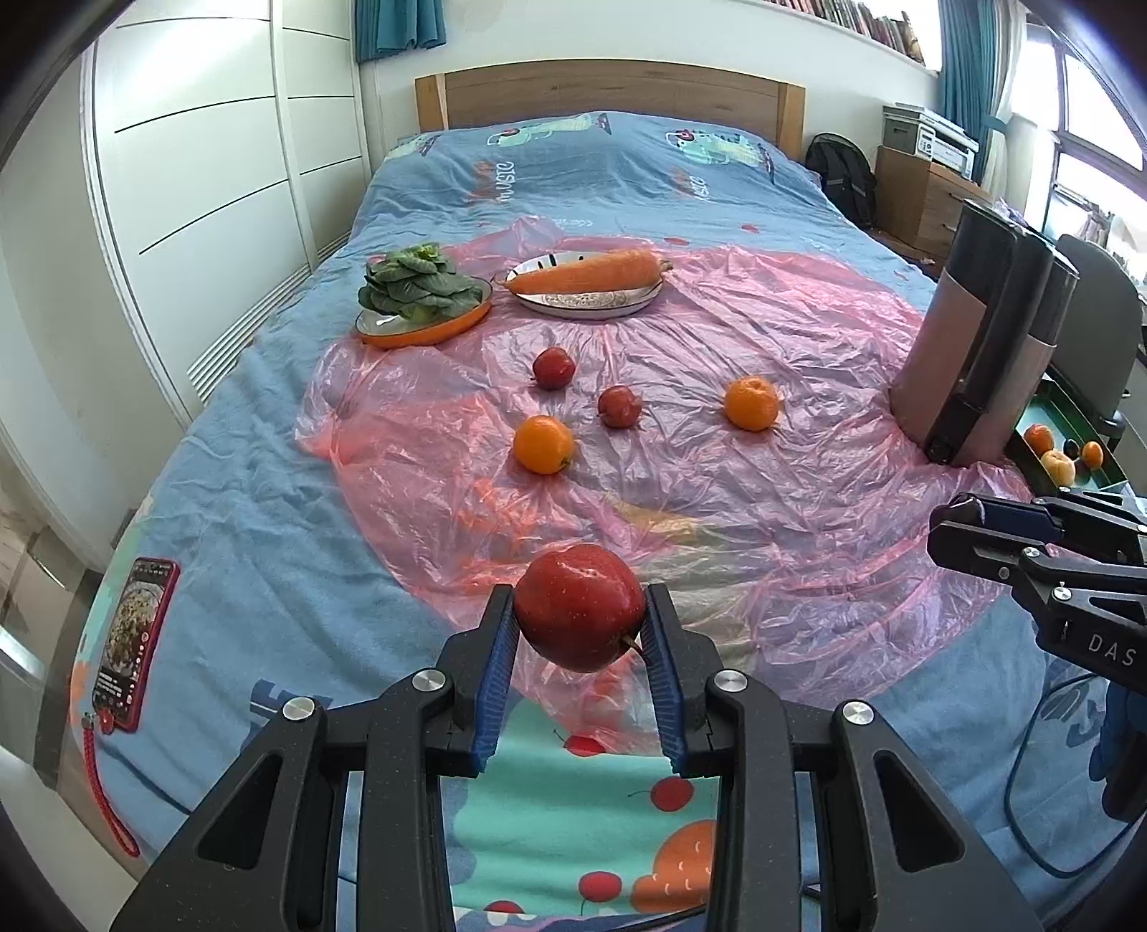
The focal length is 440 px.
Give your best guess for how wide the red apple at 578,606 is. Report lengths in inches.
1.3
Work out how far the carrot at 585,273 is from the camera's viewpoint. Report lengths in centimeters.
46.7
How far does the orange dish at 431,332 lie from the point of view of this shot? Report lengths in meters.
0.428
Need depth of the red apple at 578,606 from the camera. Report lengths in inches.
4.0
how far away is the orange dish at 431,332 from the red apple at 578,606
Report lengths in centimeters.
40.8
